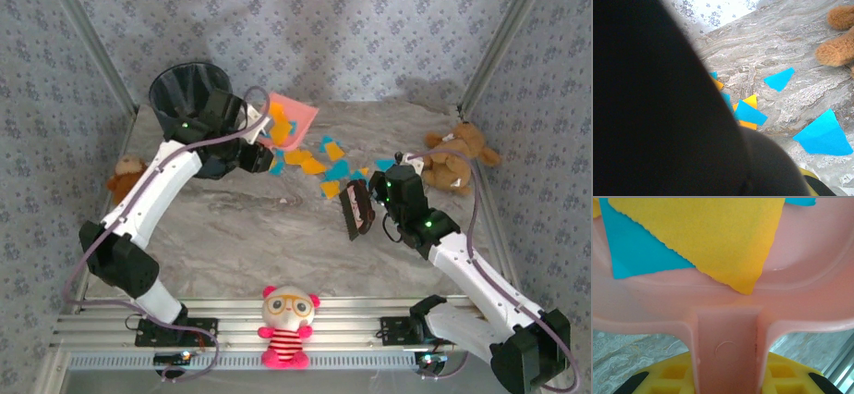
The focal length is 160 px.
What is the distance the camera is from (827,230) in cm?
7.7

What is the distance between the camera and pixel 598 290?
6.2cm

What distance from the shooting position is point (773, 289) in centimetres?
7.9

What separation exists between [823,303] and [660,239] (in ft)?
0.255

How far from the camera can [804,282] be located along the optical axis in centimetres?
7.9

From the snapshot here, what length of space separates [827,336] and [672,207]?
17.71 inches

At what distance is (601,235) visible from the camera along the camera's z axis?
75 millimetres

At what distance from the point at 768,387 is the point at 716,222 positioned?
72 millimetres

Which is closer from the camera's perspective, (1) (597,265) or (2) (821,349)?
(1) (597,265)

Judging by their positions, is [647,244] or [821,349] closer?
[647,244]

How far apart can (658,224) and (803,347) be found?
0.401 m

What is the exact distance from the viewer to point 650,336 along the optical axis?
0.302 metres

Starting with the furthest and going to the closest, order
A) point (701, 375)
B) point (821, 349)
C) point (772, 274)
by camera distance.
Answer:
point (821, 349), point (772, 274), point (701, 375)

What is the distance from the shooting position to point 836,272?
7.4cm

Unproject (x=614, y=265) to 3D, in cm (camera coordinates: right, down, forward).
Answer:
(-5.3, -1.5, 7.6)

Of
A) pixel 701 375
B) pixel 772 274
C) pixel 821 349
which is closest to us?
pixel 701 375

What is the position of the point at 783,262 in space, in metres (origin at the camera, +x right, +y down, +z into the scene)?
(0.030, -0.017, 0.081)

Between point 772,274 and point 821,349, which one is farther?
point 821,349

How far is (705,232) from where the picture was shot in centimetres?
7.6

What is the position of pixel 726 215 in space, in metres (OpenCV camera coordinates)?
(0.001, -0.038, 0.074)

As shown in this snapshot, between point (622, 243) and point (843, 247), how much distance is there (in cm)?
10.5

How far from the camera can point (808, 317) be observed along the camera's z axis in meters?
0.054
